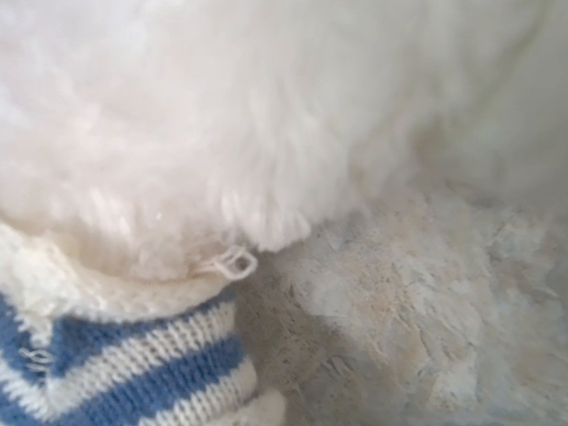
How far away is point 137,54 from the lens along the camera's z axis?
6.1 centimetres

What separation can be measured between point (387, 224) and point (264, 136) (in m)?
0.078

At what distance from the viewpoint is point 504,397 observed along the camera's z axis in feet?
0.375

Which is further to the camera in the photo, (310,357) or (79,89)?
(310,357)

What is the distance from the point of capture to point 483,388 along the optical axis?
11.5cm

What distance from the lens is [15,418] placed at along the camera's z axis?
0.208 ft

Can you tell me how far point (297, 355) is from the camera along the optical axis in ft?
0.405

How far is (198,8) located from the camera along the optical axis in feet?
0.202

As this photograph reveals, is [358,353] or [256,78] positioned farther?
[358,353]

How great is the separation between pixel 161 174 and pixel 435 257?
0.300 ft

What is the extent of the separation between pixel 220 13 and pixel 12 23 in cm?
4.1

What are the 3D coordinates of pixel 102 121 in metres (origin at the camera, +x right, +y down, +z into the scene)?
(-0.031, -0.015, 0.063)

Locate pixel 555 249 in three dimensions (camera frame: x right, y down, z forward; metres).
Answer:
(0.069, 0.011, 0.125)

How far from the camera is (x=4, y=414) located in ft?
0.207

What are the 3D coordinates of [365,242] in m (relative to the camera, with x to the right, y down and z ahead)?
(0.023, 0.010, 0.132)

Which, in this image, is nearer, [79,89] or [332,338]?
[79,89]

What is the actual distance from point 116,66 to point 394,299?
9.9 cm

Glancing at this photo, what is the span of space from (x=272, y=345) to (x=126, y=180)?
7.9 centimetres

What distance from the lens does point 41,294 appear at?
0.198 feet

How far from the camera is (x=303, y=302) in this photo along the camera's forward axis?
0.129 m
